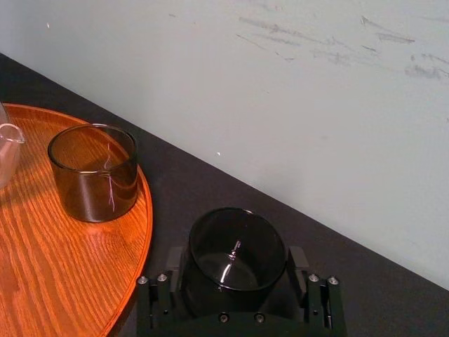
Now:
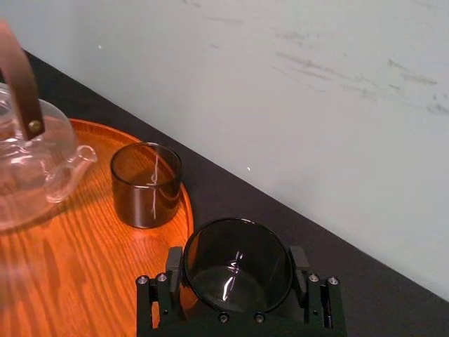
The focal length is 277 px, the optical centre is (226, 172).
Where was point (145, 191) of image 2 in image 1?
[93, 179]
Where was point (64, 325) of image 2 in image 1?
out of view
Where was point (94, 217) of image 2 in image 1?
[35, 212]
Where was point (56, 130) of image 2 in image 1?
out of view
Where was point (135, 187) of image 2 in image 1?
[80, 174]
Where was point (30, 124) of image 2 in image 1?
out of view
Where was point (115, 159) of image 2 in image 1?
[54, 143]
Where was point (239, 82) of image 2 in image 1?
[201, 55]
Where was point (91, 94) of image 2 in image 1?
[42, 80]
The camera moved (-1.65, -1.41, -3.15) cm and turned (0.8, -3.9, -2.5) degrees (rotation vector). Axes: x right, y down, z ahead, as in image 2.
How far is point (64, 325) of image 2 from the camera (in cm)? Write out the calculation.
Same point in image 1: out of view, so can't triangulate
Estimated depth: about 20.0 cm
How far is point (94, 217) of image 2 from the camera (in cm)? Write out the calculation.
Same point in image 1: (35, 212)
Lens distortion: small
With the camera's turn undone = (35, 212) rotated by (-0.8, 3.9, 2.5) degrees = (60, 207)
Shift in x = 60 - 94 = -34 px
Pixels from centre = 60 - 226 = -166 px
Depth = (focal length * move right - pixels from centre * move ahead) / shift = (277 * (-1.65) - (-166) * (-3.15)) / (-34) = (-457.05 - 522.9) / (-34) = -979.95 / (-34) = 28.8 cm
